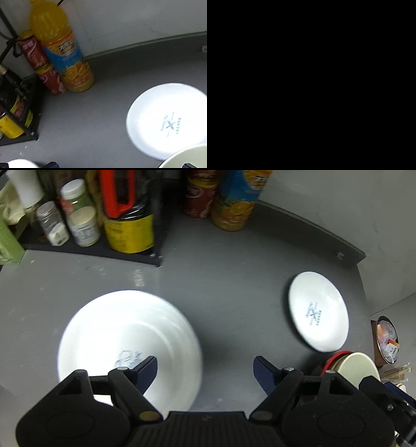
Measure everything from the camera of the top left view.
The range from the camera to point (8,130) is 15.1 inches.
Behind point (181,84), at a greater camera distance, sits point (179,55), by 3.2 inches.
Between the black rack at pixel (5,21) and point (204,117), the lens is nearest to point (204,117).
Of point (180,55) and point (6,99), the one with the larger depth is point (180,55).
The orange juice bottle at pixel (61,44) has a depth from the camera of 14.9 inches.
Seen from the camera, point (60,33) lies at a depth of 14.6 inches.
